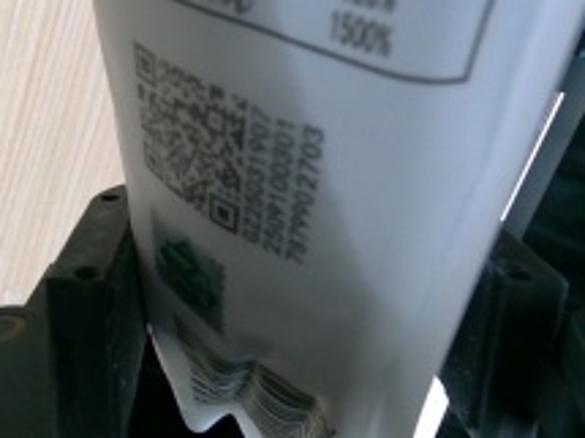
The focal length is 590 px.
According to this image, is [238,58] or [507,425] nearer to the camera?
[238,58]

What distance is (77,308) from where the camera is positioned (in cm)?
7.3

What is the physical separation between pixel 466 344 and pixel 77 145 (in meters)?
0.270

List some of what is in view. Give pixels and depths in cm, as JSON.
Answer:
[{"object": "pouch", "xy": [287, 137], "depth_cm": 5.9}]

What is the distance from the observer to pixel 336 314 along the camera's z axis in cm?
7.2

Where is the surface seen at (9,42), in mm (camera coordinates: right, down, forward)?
(-112, -70, 220)

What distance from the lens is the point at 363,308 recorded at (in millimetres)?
70

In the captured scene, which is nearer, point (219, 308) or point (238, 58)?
point (238, 58)

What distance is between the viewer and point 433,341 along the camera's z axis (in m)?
0.073

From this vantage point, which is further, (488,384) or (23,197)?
(23,197)

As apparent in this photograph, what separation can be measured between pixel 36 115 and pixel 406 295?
0.239 meters

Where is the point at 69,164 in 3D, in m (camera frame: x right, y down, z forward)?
(-0.121, -0.029, 0.308)

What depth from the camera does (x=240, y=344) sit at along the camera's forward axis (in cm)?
8.3

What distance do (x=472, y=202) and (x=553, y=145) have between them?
124.6cm

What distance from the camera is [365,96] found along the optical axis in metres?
0.054

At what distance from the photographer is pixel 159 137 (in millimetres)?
68

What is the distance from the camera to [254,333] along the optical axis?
80mm

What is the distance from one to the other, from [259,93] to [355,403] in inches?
1.76
